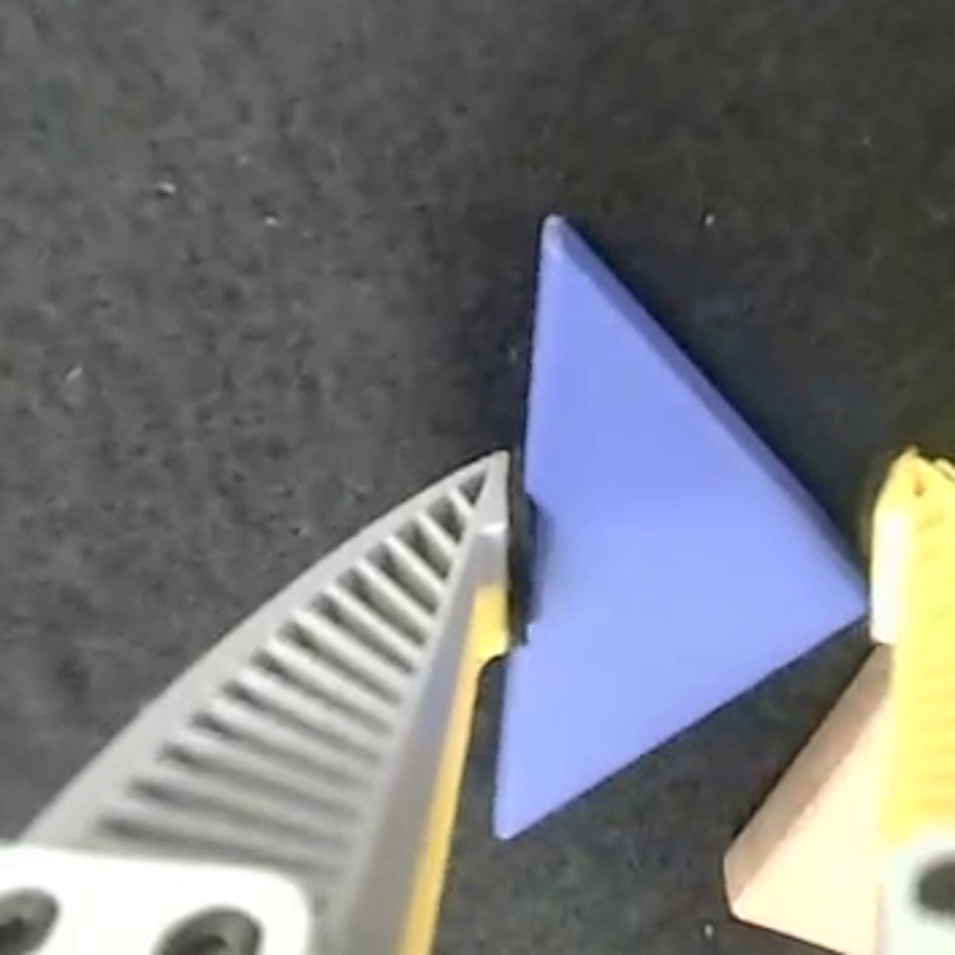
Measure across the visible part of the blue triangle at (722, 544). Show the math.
True size ≈ 2.8 cm
Edge pixels: (539, 529), (842, 555)
Apparent size = √((842 - 539)² + (555 - 529)²) = 304 px
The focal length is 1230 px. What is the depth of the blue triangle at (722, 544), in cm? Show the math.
Distance from the camera = focal length · true size / apparent size = 1230 · 2.8 / 304 = 11.3 cm
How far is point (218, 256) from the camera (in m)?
0.10
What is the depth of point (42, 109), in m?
0.10
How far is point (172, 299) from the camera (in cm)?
10.2
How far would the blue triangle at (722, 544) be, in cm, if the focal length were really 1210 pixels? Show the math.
Distance from the camera = focal length · true size / apparent size = 1210 · 2.8 / 304 = 11.1 cm
